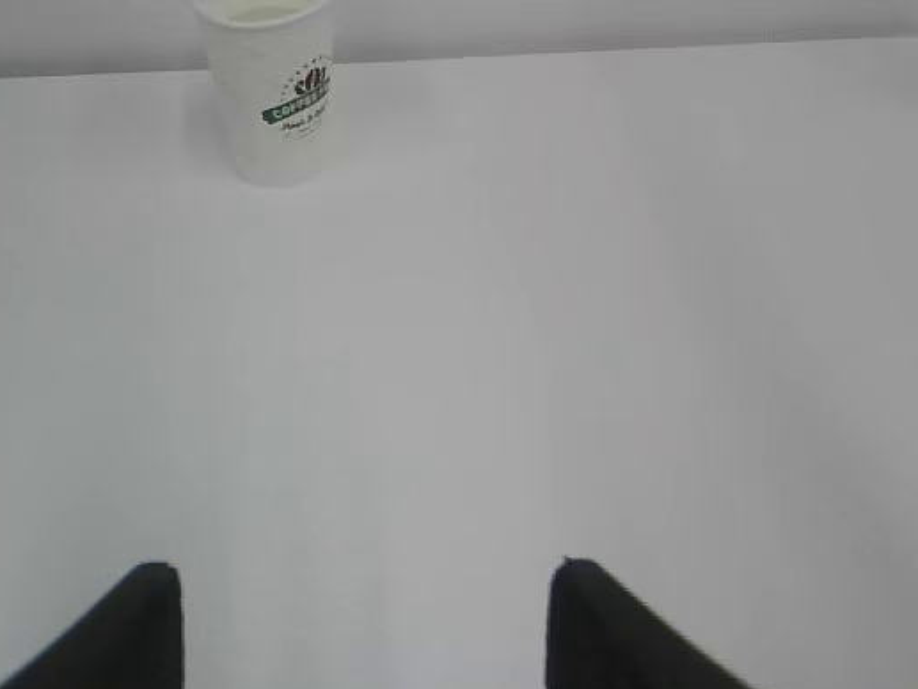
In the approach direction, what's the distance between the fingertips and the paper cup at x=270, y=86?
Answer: Approximately 41.0 cm.
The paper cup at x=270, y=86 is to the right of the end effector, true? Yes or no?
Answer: no
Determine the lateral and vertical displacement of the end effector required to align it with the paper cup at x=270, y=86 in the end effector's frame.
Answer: Left by 4.8 cm and up by 5.9 cm.
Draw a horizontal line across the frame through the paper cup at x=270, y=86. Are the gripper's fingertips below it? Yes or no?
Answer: Yes.
